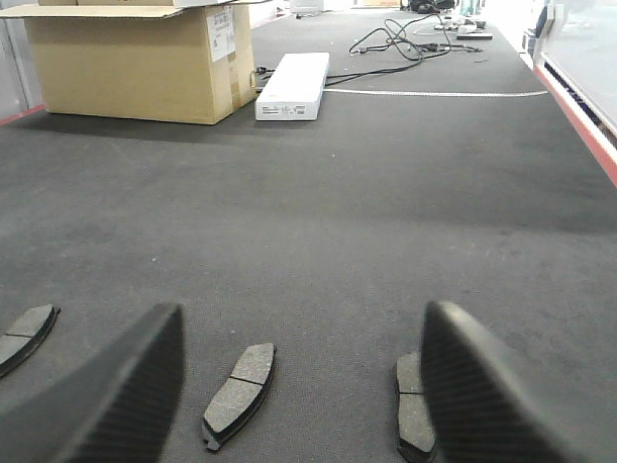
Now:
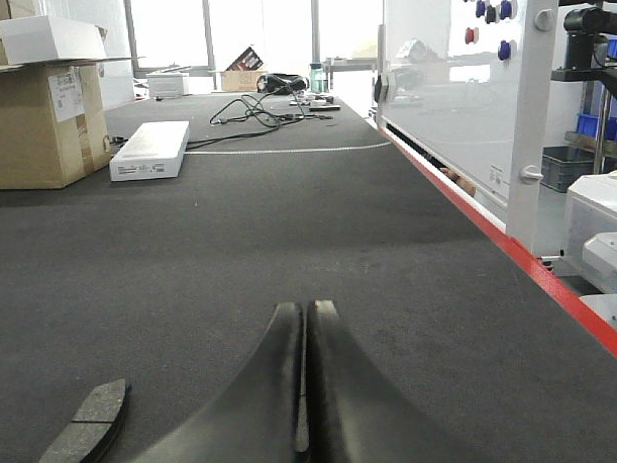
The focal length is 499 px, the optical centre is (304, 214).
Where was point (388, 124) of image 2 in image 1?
[546, 64]
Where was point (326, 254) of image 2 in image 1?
[462, 232]
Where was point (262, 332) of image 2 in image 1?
[392, 313]
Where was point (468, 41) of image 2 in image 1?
out of view
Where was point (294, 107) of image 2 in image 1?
[439, 33]
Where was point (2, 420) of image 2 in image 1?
hidden
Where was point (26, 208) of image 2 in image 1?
[184, 144]
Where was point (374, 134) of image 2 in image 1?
[529, 78]
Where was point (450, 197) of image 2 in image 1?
[611, 175]
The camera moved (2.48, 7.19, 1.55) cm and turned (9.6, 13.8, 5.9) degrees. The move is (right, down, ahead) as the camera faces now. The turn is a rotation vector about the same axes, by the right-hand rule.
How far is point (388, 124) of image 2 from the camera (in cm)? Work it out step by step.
Match in image 1: (546, 64)
Lens distortion: small
With the camera's turn undone = (546, 64) rotated by (-9.6, -13.8, -5.9) degrees = (395, 144)
Disparity in y = 144 - 124 = 20 px
Pixels from centre = 144 - 214 = -70 px
Depth = (focal length · move down - pixels from centre · move ahead) / disparity = (499 · 7.19 - (-70) · 1.55) / 20 = (3587.81 - (-108.5)) / 20 = 3696.31 / 20 = 184.8 cm
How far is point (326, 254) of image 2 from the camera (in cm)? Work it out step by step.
Match in image 1: (462, 232)
Lens distortion: small
With the camera's turn undone = (462, 232) rotated by (-9.6, -13.8, -5.9) degrees = (344, 305)
Disparity in y = 305 - 254 = 51 px
Pixels from centre = 305 - 214 = 91 px
Depth = (focal length · move down - pixels from centre · move ahead) / disparity = (499 · 7.19 - 91 · 1.55) / 51 = (3587.81 - 141.05) / 51 = 3446.76 / 51 = 67.6 cm
